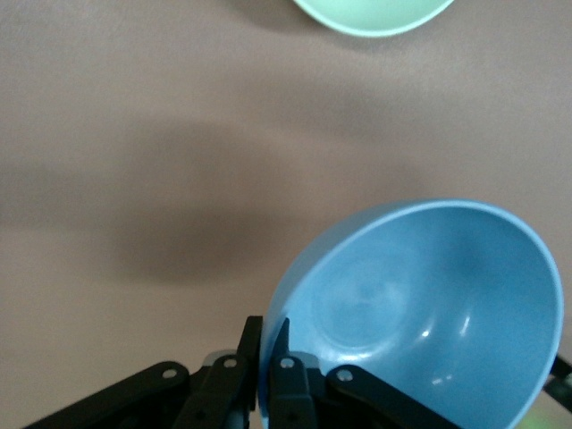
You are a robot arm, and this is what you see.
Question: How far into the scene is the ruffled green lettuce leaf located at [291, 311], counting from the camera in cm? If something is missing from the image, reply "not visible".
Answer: not visible

Question: At which pixel can you see a blue bowl, and how far away, in cm? If something is missing from the image, reply "not visible".
Answer: [419, 305], 18.1 centimeters

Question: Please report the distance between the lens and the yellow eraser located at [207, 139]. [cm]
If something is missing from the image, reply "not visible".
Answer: not visible

